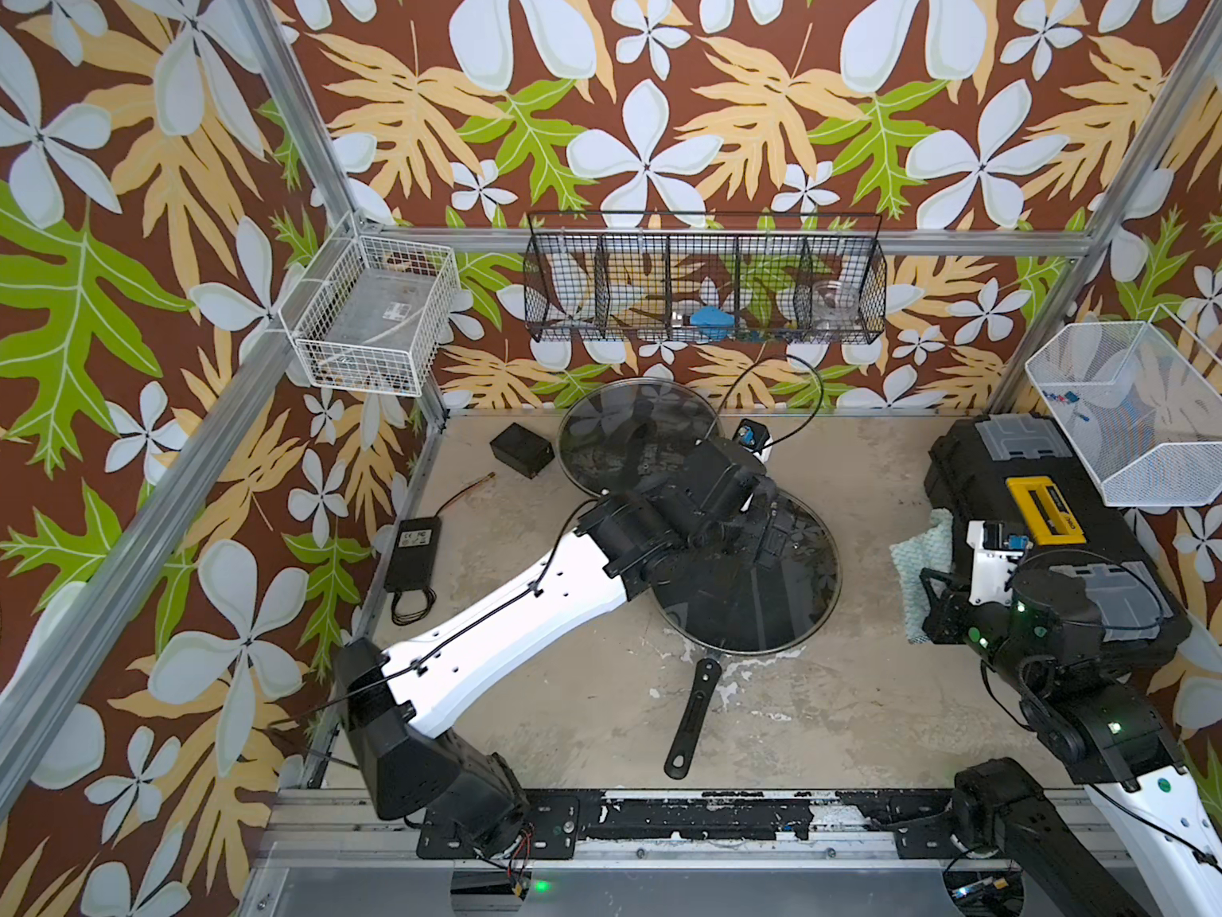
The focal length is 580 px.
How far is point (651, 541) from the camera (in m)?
0.474
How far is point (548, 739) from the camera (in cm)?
82.9
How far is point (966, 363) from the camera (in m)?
1.184
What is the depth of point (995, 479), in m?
0.911
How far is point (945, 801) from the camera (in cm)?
77.1
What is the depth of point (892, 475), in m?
1.135
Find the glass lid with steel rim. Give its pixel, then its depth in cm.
(718, 595), 77.7 cm
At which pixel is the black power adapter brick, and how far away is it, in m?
(411, 564), 0.985 m
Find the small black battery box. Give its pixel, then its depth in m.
(519, 448), 1.131 m
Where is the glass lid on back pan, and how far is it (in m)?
(624, 440), 0.954 m
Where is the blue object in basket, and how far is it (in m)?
(710, 320), 0.959 m
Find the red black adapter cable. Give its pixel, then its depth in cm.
(399, 621), 92.7 cm
